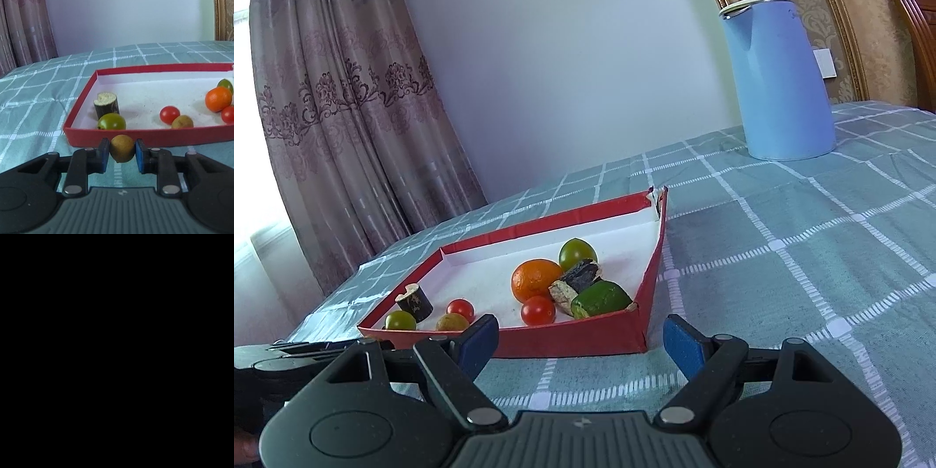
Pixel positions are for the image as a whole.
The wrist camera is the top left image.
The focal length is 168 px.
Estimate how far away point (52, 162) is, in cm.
8.0
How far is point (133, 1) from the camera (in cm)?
97.7
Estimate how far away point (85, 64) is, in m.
0.49
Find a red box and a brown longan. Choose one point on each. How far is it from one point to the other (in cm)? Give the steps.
Red box: at (172, 136), depth ≈ 17.4 cm
Brown longan: at (122, 149), depth ≈ 12.1 cm
Offset in the image plane ≈ 5.4 cm
Depth offset = 17.4 - 12.1 = 5.3 cm
Distance = √(offset in the image plane² + depth offset²) = √(5.4² + 5.3²) = 7.6 cm
